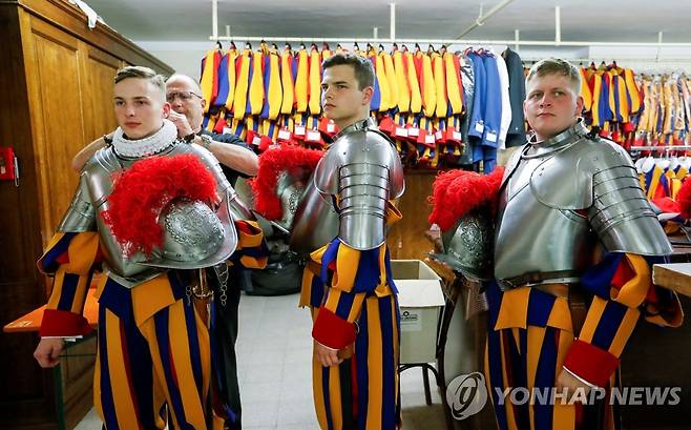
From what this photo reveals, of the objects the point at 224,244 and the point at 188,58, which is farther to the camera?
the point at 188,58

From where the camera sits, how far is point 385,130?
13.3ft

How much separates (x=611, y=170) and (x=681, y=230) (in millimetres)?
1293

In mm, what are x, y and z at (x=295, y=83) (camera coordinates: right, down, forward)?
(-428, -1126, 4145)

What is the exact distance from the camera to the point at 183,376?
1430 millimetres

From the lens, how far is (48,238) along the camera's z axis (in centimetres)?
232

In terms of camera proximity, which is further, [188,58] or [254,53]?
[188,58]

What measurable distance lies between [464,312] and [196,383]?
130cm

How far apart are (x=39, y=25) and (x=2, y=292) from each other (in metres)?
1.26

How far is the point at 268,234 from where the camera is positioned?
1920 millimetres

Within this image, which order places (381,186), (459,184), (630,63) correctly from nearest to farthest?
(381,186) → (459,184) → (630,63)

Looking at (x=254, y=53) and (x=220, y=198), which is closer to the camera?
(x=220, y=198)

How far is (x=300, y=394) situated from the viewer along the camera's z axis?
272 cm

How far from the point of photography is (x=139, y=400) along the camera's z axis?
4.82 feet

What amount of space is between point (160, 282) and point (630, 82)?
476 centimetres

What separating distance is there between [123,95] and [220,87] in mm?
2719

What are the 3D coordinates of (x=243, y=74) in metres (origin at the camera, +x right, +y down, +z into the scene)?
(-0.86, -1.18, 4.07)

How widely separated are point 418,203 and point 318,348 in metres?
3.69

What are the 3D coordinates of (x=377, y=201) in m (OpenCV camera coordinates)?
(0.09, -0.04, 1.39)

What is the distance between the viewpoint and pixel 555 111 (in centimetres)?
150

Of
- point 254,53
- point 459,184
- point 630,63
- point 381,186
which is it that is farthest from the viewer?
point 630,63

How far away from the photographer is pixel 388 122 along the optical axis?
13.3ft

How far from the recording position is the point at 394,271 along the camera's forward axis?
9.71 feet
